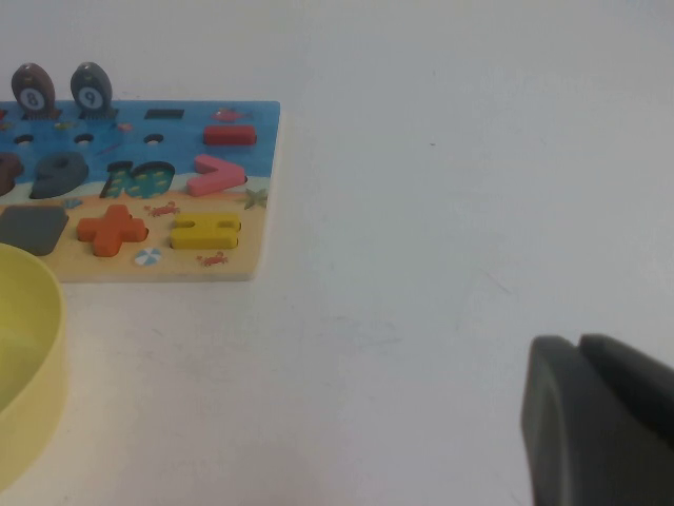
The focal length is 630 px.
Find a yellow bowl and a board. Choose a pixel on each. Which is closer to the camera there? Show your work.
Yellow bowl: pixel (32, 297), depth ~ 29.1 cm
Board: pixel (139, 150), depth ~ 42.0 cm
Depths: 29.1 < 42.0
Closer to the camera: yellow bowl
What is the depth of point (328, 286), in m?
0.33
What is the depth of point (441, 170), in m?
0.40
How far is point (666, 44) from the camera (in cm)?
50.2
